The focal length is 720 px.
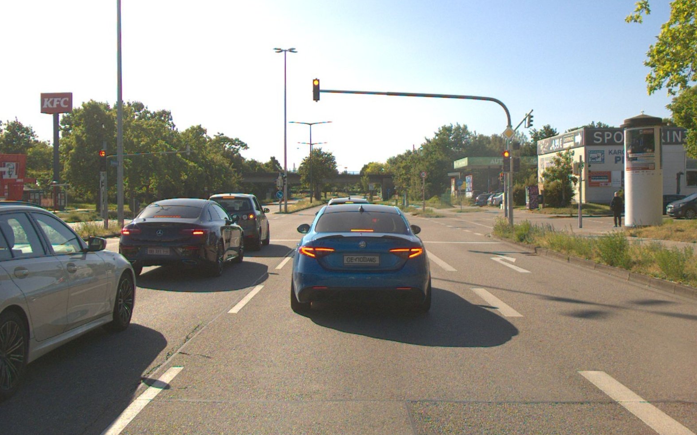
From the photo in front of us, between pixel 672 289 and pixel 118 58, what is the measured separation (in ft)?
80.3

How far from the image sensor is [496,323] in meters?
8.96

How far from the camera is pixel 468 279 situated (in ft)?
44.9

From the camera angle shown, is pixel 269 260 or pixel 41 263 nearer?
pixel 41 263

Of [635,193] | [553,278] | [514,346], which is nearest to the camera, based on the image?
[514,346]

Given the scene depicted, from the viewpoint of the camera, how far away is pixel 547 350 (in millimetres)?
7345

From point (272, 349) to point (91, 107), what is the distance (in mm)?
73204

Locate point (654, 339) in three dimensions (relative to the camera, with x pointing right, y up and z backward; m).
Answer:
(3.46, -1.31, -8.06)

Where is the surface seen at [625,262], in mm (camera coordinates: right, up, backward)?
(5808, -910, -14917)

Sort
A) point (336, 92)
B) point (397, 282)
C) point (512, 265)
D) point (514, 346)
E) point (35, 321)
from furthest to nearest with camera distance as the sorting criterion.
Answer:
point (336, 92), point (512, 265), point (397, 282), point (514, 346), point (35, 321)

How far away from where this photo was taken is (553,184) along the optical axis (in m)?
59.1

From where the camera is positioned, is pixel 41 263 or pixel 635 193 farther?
pixel 635 193

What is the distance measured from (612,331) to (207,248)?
7474 millimetres

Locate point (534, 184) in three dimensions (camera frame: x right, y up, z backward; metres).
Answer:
(15.57, 2.64, -59.75)

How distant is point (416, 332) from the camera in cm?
835

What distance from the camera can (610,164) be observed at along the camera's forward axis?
5937cm

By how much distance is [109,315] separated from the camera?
25.4 ft

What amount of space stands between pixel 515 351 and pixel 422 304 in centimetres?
251

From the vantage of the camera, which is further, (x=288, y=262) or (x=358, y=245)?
(x=288, y=262)

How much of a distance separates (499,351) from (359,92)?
22.5 metres

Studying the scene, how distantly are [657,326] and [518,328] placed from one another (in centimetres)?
184

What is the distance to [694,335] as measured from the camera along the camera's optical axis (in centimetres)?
830

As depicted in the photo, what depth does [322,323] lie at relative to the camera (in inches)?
349
